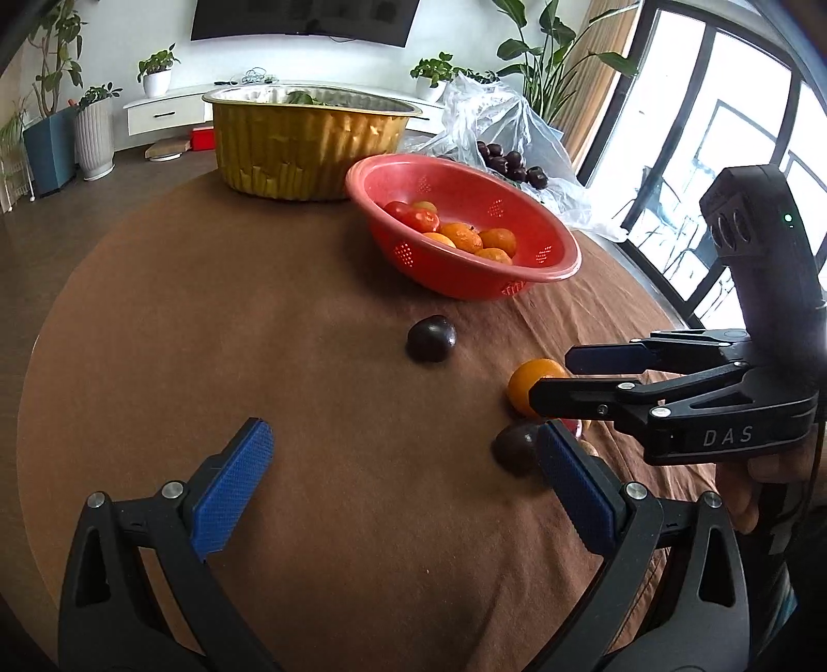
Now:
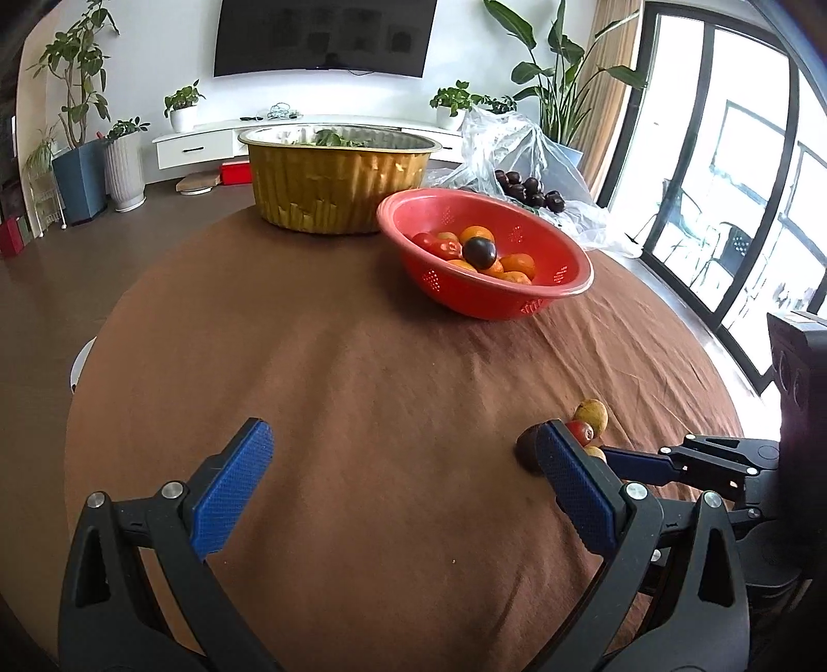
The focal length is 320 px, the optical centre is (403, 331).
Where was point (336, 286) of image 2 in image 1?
[298, 257]
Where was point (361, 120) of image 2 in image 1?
[337, 84]
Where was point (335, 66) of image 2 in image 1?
[316, 32]
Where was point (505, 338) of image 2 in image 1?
[482, 321]
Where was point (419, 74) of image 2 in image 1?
[402, 43]
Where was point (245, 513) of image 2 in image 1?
hidden
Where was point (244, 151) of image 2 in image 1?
[212, 113]
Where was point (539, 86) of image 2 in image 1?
[525, 64]
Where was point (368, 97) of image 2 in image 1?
[347, 65]
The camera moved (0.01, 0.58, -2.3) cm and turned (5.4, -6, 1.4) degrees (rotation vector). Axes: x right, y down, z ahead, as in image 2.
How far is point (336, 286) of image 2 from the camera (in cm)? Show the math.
Match in image 1: (298, 257)
Lens distortion: small
Corrected for the turn = (298, 257) rotated by (-5.4, 6, -1.4) degrees = (334, 292)
Shift in y = 292 - 286 = 6 px, too small to triangulate
Depth: about 26.0 cm
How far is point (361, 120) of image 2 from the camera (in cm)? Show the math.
Match in image 1: (337, 84)
Lens distortion: too large to triangulate
Depth: about 161.2 cm
